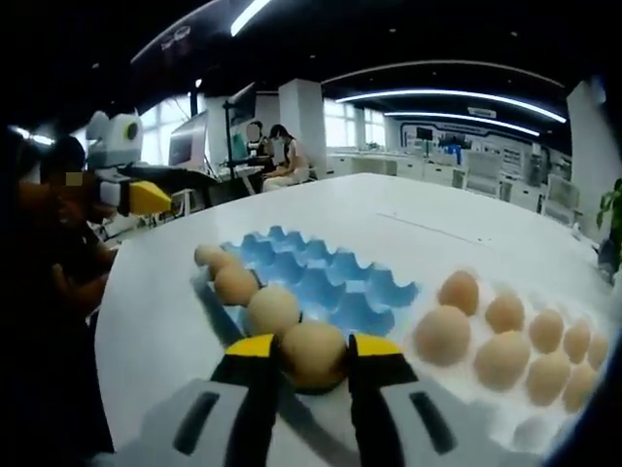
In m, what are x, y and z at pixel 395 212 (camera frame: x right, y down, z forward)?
(0.191, -0.066, 0.449)

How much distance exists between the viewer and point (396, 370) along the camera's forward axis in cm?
6.5

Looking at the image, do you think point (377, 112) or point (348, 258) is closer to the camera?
point (348, 258)

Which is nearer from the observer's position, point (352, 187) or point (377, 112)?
point (352, 187)

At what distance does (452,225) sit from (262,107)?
4.955 m

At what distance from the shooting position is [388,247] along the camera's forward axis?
298 mm

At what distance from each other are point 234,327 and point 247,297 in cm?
4.7

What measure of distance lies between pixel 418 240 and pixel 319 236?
0.171 metres

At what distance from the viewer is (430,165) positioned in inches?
81.15

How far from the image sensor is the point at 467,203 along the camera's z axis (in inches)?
20.67

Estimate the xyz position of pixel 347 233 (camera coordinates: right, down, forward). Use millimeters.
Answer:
(60, -14, 358)

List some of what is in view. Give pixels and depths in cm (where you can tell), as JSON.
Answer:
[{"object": "blue egg tray", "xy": [321, 282], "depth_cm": 18.9}, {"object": "brown egg", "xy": [313, 354], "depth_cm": 9.2}, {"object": "white counter", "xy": [437, 234], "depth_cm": 32.7}, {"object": "white tray", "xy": [529, 417]}]

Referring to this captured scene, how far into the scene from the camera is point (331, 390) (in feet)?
0.304

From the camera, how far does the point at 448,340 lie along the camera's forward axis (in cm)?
9.6

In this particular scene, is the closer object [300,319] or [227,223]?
[300,319]

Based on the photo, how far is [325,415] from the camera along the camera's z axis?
79mm

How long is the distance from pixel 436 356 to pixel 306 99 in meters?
4.616

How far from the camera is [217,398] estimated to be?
0.153ft
